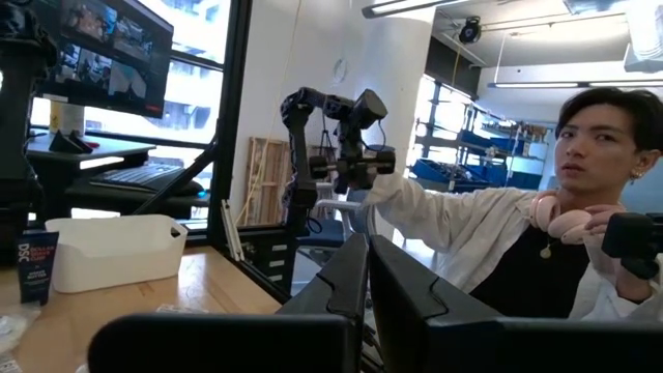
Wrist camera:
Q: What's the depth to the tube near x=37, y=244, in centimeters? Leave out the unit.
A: 44.9
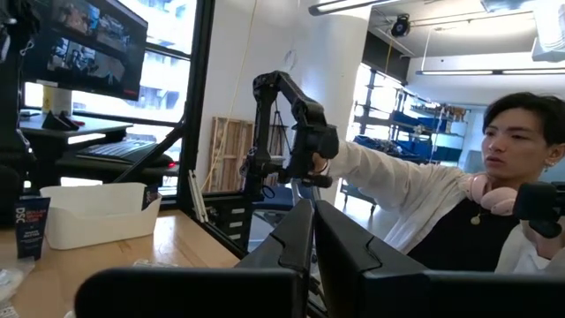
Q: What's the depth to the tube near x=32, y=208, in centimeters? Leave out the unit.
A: 44.8
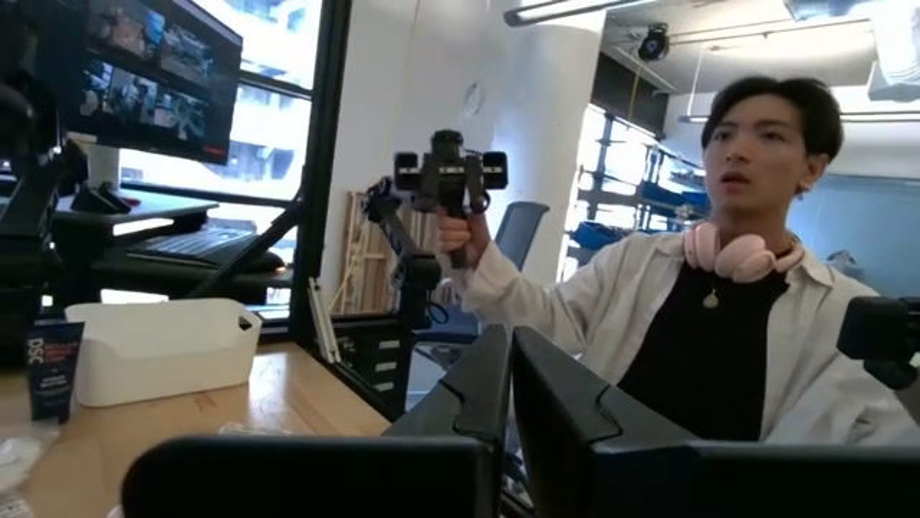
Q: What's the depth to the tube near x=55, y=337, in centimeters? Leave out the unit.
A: 45.0
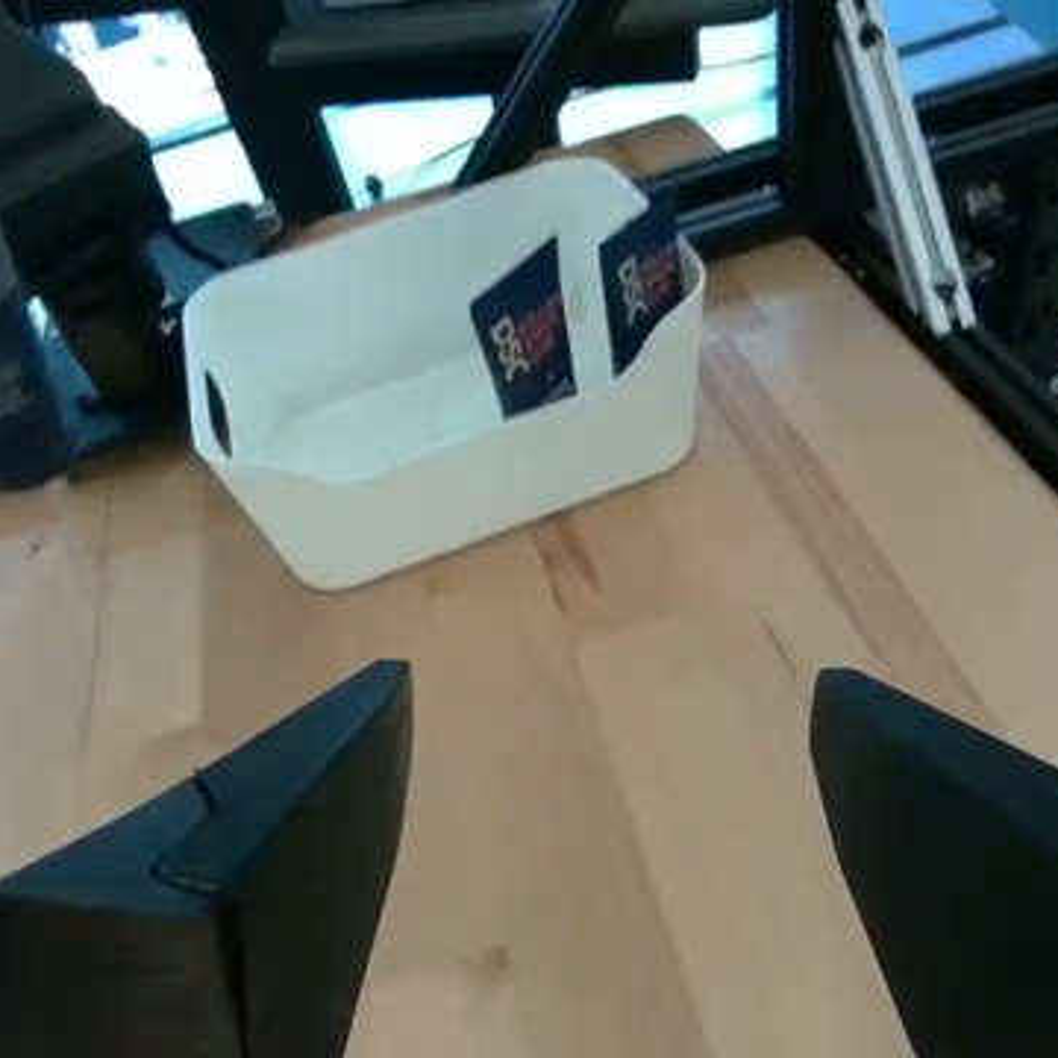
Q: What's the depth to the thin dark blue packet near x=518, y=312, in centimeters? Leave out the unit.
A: 33.3
